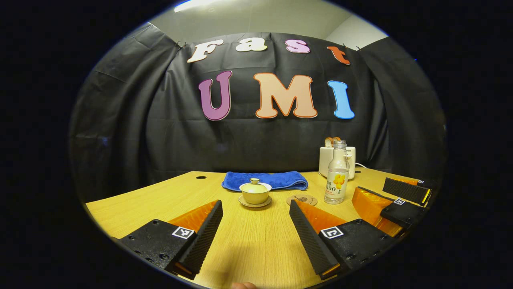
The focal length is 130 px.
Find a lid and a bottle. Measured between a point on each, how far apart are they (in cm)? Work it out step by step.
Lid: at (255, 188), depth ≈ 29.8 cm
Bottle: at (339, 163), depth ≈ 27.9 cm
Difference across the image ≈ 22.5 cm
Depth difference = 29.8 − 27.9 = 1.9 cm
Total distance = √(difference across the image² + depth difference²) = √(22.5² + 1.9²) = 22.6 cm
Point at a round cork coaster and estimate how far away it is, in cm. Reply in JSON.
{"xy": [307, 199], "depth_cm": 31.7}
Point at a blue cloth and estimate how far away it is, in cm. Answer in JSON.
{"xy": [283, 181], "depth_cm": 44.4}
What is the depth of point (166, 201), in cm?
27.6
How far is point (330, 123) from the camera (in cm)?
63.3
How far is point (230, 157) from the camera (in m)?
0.686
